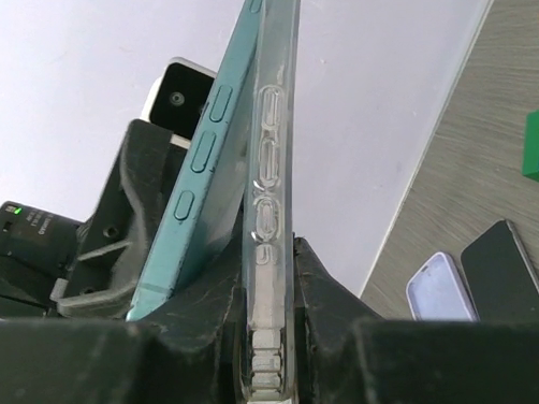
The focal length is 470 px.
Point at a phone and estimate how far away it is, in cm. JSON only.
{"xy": [503, 282], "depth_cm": 44.1}
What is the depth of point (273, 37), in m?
0.117
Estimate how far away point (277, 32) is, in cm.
11.8
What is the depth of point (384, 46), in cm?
66.6
